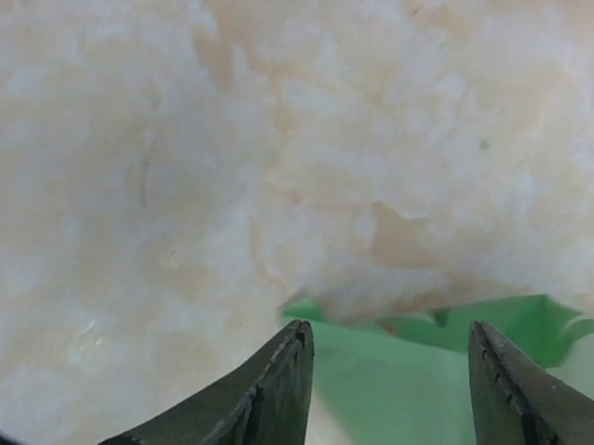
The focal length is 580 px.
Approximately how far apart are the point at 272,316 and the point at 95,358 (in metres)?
0.071

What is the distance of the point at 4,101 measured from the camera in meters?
0.231

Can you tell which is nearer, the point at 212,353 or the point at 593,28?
the point at 212,353

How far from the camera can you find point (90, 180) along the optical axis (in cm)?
23.8

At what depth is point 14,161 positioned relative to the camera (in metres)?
0.232

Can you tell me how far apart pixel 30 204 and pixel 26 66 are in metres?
0.051

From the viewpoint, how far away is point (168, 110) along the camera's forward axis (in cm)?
24.6

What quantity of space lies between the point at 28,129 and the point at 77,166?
21 millimetres

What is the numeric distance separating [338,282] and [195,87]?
0.336 ft

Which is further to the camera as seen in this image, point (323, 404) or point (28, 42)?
point (323, 404)

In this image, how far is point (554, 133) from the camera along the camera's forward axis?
298 mm

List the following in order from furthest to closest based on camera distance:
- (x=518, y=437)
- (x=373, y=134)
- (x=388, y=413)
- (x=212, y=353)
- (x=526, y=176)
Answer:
(x=526, y=176) → (x=373, y=134) → (x=212, y=353) → (x=388, y=413) → (x=518, y=437)

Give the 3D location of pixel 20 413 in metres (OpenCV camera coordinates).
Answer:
(-0.101, 0.071, 0.229)

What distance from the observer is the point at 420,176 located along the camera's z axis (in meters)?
0.276

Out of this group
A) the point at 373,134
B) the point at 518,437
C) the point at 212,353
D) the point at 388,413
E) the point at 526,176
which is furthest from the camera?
the point at 526,176

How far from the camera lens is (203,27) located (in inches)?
9.89

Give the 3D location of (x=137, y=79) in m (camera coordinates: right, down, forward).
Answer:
(-0.061, -0.056, 0.244)

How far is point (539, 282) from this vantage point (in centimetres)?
29.3

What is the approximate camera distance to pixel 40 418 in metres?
0.230

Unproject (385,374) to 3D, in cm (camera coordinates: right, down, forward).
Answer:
(3.5, 6.0, 22.4)

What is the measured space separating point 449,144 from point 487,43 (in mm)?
57

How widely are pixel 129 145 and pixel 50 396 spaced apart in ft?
0.329

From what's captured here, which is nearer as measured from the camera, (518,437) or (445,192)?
(518,437)
